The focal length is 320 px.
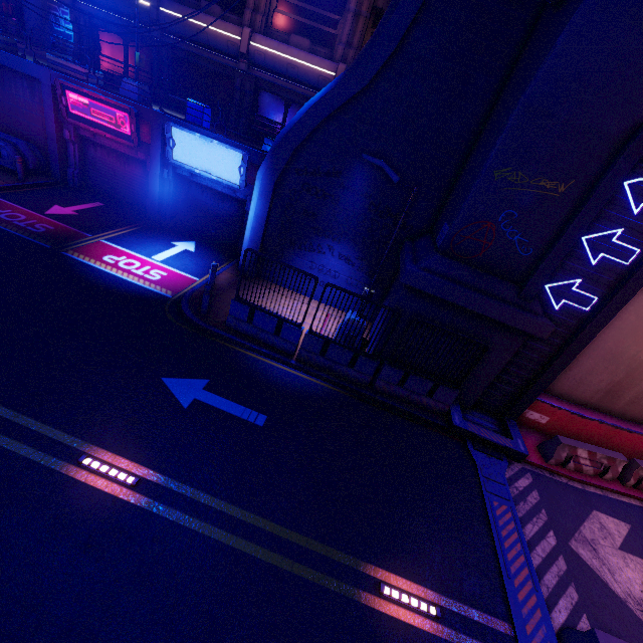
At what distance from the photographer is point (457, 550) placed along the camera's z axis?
281 inches

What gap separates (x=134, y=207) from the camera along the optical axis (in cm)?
1681

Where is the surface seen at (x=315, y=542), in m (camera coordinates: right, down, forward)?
(-0.11, 4.37, 6.37)

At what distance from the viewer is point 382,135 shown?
35.6 ft

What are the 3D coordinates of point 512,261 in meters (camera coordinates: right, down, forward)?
(5.38, -1.68, 9.04)

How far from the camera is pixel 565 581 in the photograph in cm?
735

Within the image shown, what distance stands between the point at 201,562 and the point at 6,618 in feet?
8.21

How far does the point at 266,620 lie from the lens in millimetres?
5188

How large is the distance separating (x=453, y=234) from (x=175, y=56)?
19.5 metres

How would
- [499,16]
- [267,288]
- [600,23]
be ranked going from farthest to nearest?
[267,288]
[499,16]
[600,23]

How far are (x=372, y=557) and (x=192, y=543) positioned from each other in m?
3.49

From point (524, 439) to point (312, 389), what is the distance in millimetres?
7513

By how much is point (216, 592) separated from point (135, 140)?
1668 centimetres

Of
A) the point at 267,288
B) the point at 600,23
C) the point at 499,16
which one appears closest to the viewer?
the point at 600,23

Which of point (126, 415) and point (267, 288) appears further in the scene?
point (267, 288)

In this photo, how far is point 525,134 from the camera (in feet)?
25.2

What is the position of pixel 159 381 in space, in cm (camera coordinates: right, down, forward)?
(-421, 155, 834)

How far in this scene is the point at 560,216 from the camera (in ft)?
27.2

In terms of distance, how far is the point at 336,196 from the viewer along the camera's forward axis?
12.1 metres

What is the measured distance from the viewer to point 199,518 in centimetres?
606

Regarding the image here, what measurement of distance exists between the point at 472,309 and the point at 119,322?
10.4m

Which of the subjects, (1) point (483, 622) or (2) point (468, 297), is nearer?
(1) point (483, 622)
